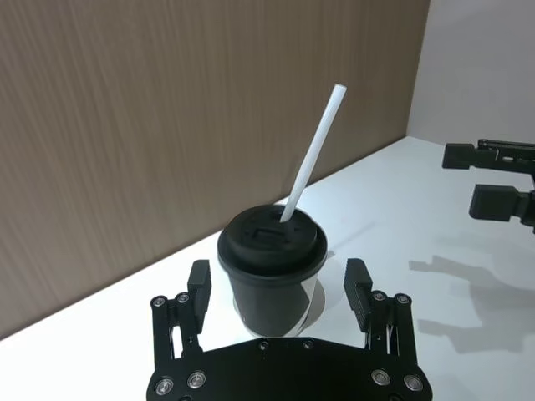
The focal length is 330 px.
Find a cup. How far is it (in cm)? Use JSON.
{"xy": [272, 276], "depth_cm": 24.0}
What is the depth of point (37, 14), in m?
0.235
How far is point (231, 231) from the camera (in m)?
0.262
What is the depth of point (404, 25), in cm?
53.9
